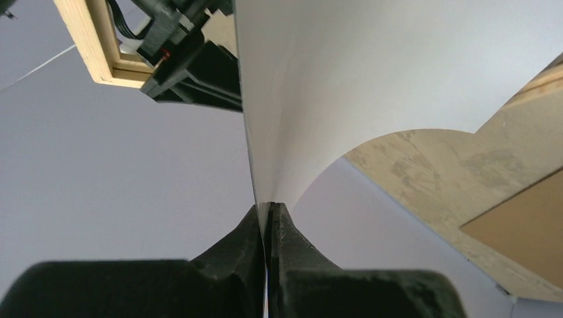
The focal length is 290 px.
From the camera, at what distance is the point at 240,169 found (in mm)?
634

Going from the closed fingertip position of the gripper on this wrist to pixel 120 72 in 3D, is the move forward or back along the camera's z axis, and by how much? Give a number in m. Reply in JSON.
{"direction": "forward", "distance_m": 0.068}

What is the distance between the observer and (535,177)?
1.324 ft

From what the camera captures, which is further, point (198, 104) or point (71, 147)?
point (71, 147)

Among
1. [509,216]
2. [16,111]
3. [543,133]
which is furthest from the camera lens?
[16,111]

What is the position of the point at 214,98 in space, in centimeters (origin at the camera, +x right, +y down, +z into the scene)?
(-4.6, -4.2, 18.6)

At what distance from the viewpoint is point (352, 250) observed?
2.095ft

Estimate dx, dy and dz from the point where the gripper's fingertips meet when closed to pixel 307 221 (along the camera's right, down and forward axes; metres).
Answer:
(0.056, 0.108, 0.486)

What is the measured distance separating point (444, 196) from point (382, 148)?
153 millimetres

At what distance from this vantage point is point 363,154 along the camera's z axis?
0.616 metres

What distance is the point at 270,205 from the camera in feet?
0.432

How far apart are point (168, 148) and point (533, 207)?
66.9 centimetres

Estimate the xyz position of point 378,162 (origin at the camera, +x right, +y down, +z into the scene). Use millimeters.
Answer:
(197, 2, 605)

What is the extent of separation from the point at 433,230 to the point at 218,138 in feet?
1.835

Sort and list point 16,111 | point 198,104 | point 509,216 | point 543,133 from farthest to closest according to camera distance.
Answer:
point 16,111
point 509,216
point 543,133
point 198,104

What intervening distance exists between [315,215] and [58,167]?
52.8 centimetres

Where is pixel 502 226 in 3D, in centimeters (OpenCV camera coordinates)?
(39.7, 11.9, 51.6)

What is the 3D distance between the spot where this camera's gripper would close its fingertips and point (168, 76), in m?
0.103

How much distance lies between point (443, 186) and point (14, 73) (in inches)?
34.18

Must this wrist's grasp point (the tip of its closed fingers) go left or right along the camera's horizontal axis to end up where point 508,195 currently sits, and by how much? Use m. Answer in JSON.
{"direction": "right", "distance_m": 0.369}

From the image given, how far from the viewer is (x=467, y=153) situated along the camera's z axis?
0.446 meters

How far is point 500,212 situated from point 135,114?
73.6 centimetres

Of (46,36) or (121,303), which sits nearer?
(121,303)

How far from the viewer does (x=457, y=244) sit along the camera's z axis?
2.130 ft

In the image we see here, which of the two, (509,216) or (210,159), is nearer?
(509,216)

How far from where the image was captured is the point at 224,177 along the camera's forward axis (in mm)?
620

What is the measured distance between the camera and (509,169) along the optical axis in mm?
420
